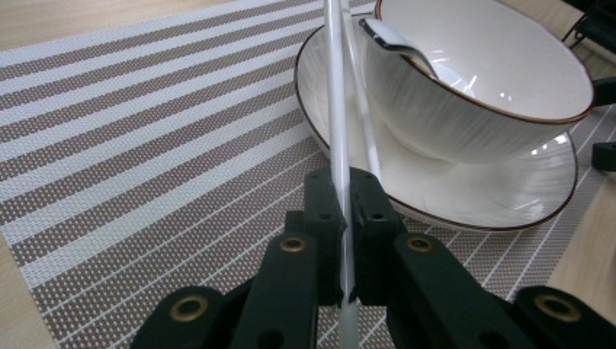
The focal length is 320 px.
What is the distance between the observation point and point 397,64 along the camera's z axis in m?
0.140

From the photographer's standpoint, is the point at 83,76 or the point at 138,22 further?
the point at 138,22

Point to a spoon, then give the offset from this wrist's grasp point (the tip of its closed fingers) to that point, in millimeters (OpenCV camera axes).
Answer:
[395,44], offset (22, -54, 0)

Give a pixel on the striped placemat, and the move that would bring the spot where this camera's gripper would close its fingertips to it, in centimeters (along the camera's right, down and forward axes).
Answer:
[146, 146], offset (-9.7, -2.3, 5.6)

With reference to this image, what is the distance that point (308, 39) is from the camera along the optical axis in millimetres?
200

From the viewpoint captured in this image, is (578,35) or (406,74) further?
(578,35)

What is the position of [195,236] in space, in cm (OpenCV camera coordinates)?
(-5.3, 2.9, 14.8)

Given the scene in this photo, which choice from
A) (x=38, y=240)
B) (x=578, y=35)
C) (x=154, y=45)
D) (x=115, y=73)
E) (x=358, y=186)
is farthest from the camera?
(x=578, y=35)

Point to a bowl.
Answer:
(472, 95)

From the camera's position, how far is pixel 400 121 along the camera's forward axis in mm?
158

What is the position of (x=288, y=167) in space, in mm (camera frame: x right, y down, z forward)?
(-12, -4, 181)

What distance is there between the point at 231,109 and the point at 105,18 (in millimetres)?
122

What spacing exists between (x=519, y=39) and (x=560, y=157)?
3.03 inches

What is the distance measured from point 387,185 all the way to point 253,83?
11.3 cm

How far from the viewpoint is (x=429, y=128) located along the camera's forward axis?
0.479ft

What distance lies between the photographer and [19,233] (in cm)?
13.4

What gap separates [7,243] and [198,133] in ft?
0.315

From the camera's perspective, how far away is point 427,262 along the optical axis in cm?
6.5

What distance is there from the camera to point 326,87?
211 mm

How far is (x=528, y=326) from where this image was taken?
0.176ft

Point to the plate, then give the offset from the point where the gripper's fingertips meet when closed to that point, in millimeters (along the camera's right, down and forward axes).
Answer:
(472, 197), offset (88, 6, 72)
